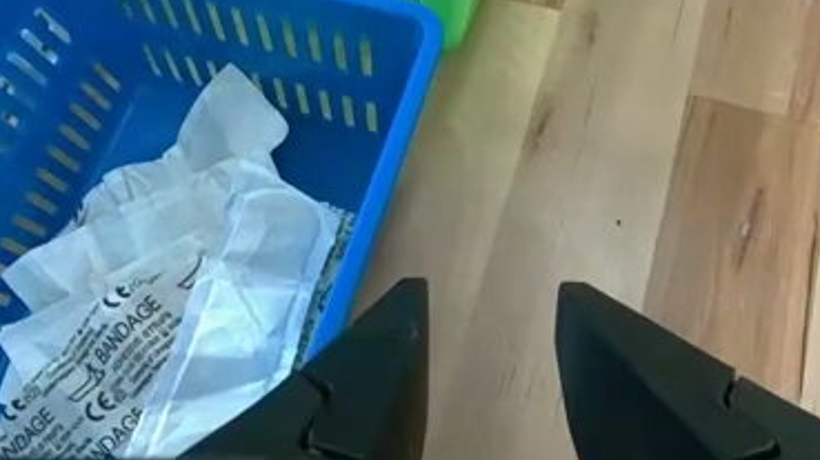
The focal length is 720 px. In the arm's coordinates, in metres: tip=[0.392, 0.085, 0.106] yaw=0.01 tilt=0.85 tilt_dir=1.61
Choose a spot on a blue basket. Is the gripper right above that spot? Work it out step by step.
Blue basket: at (38, 232)
Spot straight below the gripper: (482, 437)
Gap right in the image ≈ -0.123 m
Gap up in the image ≈ 0.053 m
Image right, in the arm's axes = (cos(yaw), sin(yaw)) = (cos(0.01), sin(0.01)) = (1.000, 0.010)
Image up, in the arm's axes = (-sin(yaw), cos(yaw)) = (-0.010, 1.000)
Move = gap right * image right + gap up * image up = -0.123 * (1.000, 0.010) + 0.053 * (-0.010, 1.000) = (-0.124, 0.052) m
Target = tip + move = (0.392, 0.085) + (-0.124, 0.052) = (0.268, 0.137) m
Length of the move = sqrt((-0.124)^2 + 0.052^2) = 0.134 m
Lined up (within 0.02 m)? 0.134 >= 0.02, so no
